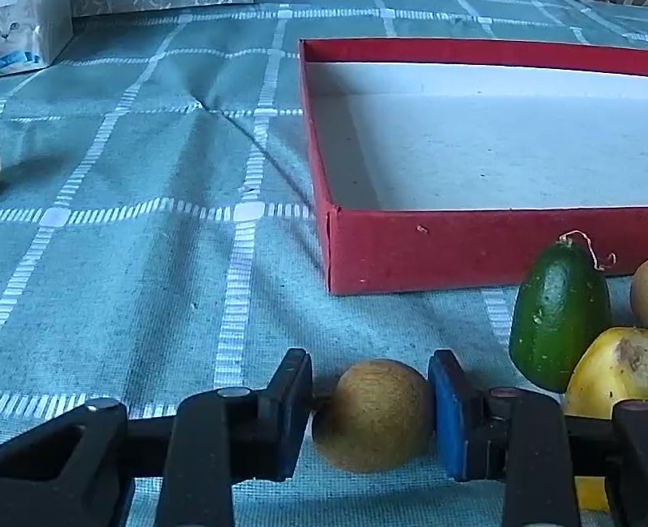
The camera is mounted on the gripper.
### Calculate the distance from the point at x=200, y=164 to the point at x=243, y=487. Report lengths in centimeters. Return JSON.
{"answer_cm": 17.4}

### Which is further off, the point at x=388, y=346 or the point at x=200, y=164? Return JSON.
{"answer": "point at x=200, y=164"}

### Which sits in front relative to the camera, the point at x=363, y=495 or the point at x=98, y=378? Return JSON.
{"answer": "point at x=363, y=495"}

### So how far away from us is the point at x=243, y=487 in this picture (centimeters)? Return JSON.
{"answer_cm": 14.6}

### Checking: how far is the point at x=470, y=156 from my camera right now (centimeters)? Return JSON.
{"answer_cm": 28.8}

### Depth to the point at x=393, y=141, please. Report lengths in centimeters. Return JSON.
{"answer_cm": 29.8}

